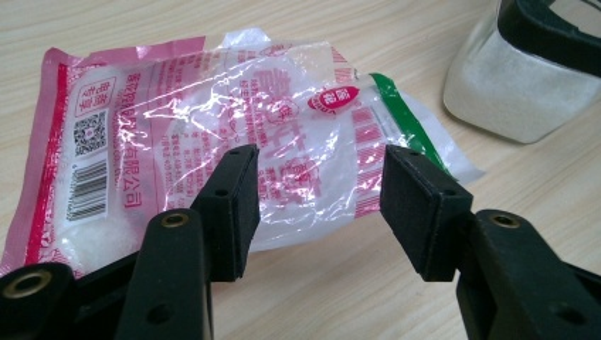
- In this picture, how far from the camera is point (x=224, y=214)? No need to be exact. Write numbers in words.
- eight centimetres
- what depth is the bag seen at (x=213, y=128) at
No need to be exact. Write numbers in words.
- seventeen centimetres
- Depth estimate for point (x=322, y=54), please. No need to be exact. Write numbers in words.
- eighteen centimetres
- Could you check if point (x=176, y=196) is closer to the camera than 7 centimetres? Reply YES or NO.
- NO
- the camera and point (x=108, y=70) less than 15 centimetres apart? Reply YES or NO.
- NO
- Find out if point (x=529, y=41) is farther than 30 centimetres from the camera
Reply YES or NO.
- NO
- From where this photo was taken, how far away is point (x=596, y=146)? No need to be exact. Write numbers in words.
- twenty-two centimetres
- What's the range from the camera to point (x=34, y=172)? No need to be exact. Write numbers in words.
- sixteen centimetres
